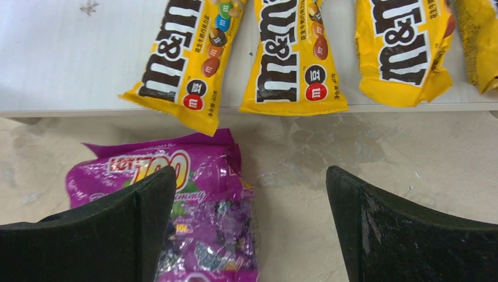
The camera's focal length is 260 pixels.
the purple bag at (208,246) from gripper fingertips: 69 mm.
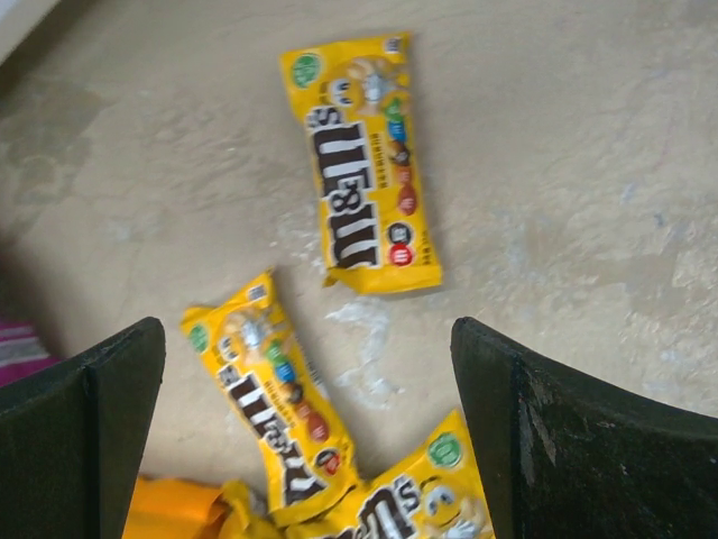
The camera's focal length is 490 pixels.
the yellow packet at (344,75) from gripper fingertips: 135 mm.
